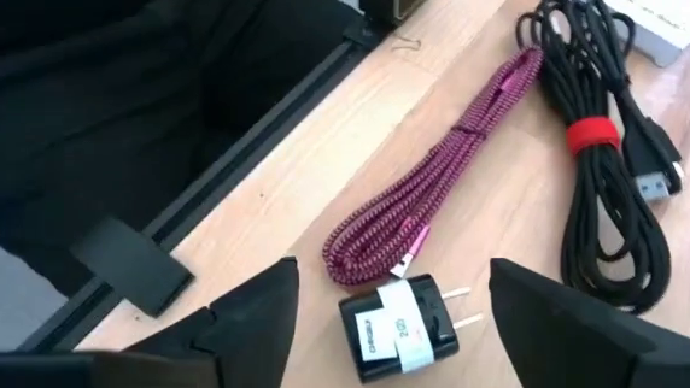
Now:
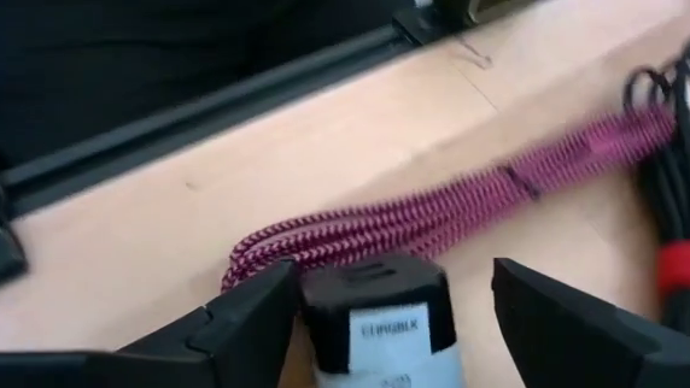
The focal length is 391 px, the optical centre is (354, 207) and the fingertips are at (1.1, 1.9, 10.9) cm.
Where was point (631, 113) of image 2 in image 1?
[523, 50]
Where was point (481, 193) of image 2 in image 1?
[450, 151]
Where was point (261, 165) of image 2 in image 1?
[300, 166]
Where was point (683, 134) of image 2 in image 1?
[559, 52]
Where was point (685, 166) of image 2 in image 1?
[566, 74]
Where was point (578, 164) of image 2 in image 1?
[499, 103]
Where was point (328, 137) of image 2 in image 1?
[336, 134]
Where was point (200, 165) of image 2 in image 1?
[263, 180]
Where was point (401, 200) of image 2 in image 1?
[405, 177]
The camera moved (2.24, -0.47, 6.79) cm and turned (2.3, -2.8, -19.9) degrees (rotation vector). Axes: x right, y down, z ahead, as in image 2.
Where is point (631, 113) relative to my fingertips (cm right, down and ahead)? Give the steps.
Match in image 1: (523, 50)
Lens distortion: small
Without the rotation = (523, 50) rotated by (-2.3, 2.8, 19.9) degrees = (585, 135)
Parallax in x = 585 − 631 = -46 px
Pixels from centre = 585 − 354 = 231 px
Depth = (focal length × move right − pixels from centre × move ahead) / parallax = (391 × 2.24 − 231 × 6.79) / (-46) = (875.84 − 1568.49) / (-46) = -692.65 / (-46) = 15.1 cm
Right of the camera = (x − centre x) × depth / focal length = (631 − 354) × 15.1 / 391 = 10.7 cm
Down from the camera = (y − centre y) × depth / focal length = (113 − 207) × 15.1 / 391 = -3.6 cm
From the fingertips = (right, down, depth) − fingertips = (10.7, -3.6, 15.1) − (1.1, 1.9, 10.9) = (9.6, -5.5, 4.2) cm
Is that point where the fingertips would close? no
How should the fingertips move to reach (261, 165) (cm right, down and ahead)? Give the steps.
Match in image 1: (300, 166)
Lens distortion: small
Without the rotation = (300, 166) rotated by (-2.3, 2.8, 19.9) degrees = (333, 169)
Parallax in x = 333 − 261 = 72 px
Pixels from centre = 333 − 354 = -21 px
Depth = (focal length × move right − pixels from centre × move ahead) / parallax = (391 × 2.24 − (-21) × 6.79) / 72 = (875.84 − (-142.59)) / 72 = 1018.43 / 72 = 14.1 cm
Right of the camera = (x − centre x) × depth / focal length = (261 − 354) × 14.1 / 391 = -3.4 cm
Down from the camera = (y − centre y) × depth / focal length = (165 − 207) × 14.1 / 391 = -1.5 cm
From the fingertips = (right, down, depth) − fingertips = (-3.4, -1.5, 14.1) − (1.1, 1.9, 10.9) = (-4.5, -3.4, 3.2) cm
Is that point where the fingertips would close? no
